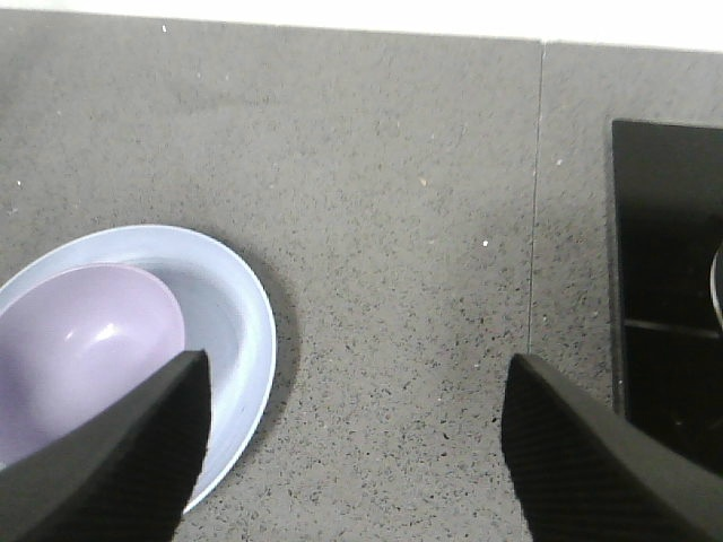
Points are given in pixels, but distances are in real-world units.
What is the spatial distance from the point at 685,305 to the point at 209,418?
1.226ft

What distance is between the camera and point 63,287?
0.395 meters

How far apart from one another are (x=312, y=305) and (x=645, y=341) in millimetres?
231

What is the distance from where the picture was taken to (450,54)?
56.2 cm

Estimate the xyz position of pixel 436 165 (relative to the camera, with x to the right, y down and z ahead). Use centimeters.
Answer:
(6.5, -7.9, 48.2)

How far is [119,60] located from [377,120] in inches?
11.79

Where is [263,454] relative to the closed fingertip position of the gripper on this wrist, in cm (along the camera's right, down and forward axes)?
(-6.2, 9.5, 23.4)

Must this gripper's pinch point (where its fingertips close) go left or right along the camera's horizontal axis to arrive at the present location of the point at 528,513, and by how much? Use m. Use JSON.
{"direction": "right", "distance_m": 0.032}

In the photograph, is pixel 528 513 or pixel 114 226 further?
pixel 114 226

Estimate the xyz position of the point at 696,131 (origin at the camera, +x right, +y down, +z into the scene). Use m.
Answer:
(0.285, -0.108, 0.479)

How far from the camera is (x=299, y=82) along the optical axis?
55.5 centimetres

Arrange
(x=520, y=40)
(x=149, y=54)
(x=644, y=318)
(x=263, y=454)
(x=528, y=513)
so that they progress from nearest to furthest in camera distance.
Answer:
(x=528, y=513) → (x=263, y=454) → (x=644, y=318) → (x=520, y=40) → (x=149, y=54)

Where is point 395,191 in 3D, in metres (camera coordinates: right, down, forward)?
(0.029, -0.055, 0.470)

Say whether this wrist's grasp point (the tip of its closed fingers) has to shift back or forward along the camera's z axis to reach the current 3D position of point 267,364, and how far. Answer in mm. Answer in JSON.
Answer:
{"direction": "forward", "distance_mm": 243}

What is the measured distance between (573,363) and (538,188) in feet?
0.506

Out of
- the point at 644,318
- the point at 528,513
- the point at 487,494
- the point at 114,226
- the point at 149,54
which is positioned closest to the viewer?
the point at 528,513

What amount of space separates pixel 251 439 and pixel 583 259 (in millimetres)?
271

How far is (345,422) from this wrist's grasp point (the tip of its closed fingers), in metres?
0.254

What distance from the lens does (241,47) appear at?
59.5 cm

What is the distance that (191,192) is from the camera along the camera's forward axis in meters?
0.484

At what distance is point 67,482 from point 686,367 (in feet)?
1.276

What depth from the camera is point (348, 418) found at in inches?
14.30

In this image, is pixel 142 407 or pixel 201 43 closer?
pixel 142 407

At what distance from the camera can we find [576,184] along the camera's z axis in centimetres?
46.0

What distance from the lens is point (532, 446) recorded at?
0.106 metres

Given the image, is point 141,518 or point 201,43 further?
point 201,43

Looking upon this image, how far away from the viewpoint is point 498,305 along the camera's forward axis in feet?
1.322
